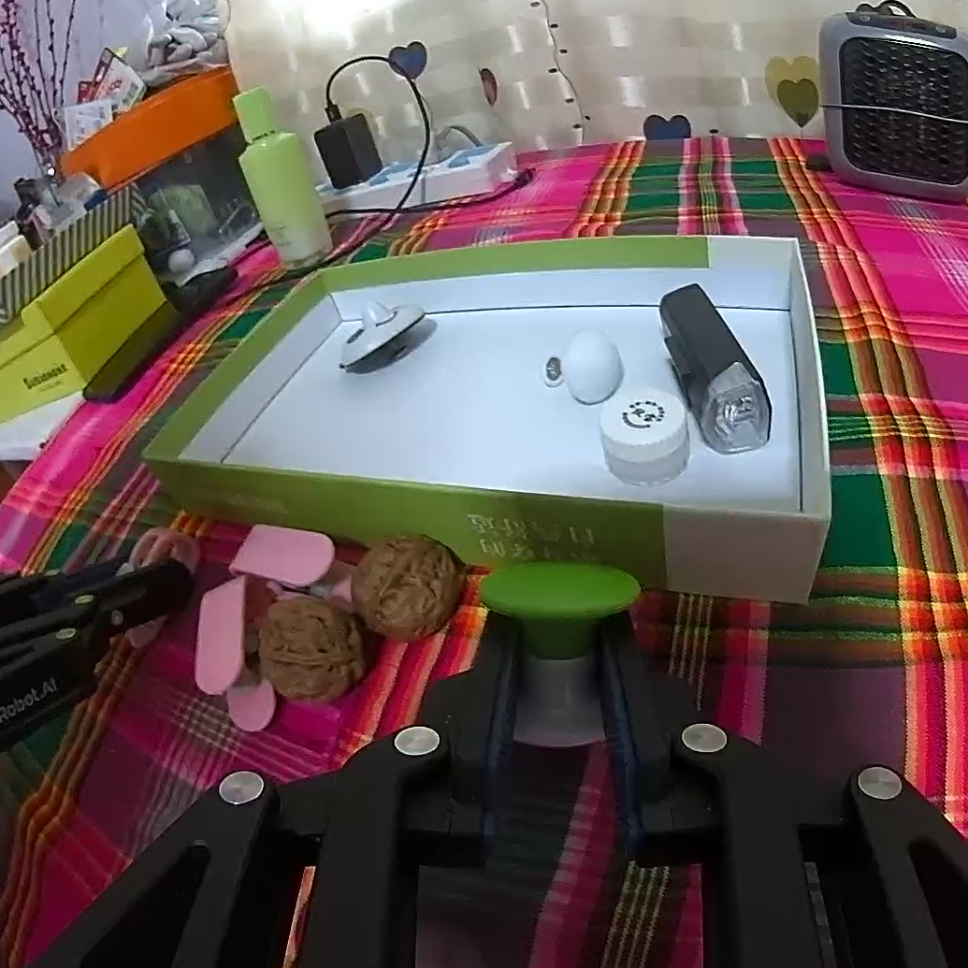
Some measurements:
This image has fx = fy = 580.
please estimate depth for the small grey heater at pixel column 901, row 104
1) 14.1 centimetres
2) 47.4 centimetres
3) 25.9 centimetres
3) 25.9 centimetres
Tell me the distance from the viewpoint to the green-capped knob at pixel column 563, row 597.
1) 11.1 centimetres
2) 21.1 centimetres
1) 11.1 centimetres
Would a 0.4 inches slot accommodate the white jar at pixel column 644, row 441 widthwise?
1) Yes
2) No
2) No
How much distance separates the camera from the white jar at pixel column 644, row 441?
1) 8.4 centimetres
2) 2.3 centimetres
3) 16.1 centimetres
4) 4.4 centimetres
3) 16.1 centimetres
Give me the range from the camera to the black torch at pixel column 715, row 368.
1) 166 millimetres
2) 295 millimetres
1) 166 millimetres
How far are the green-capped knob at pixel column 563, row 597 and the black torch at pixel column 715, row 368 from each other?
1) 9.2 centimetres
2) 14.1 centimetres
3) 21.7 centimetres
1) 9.2 centimetres
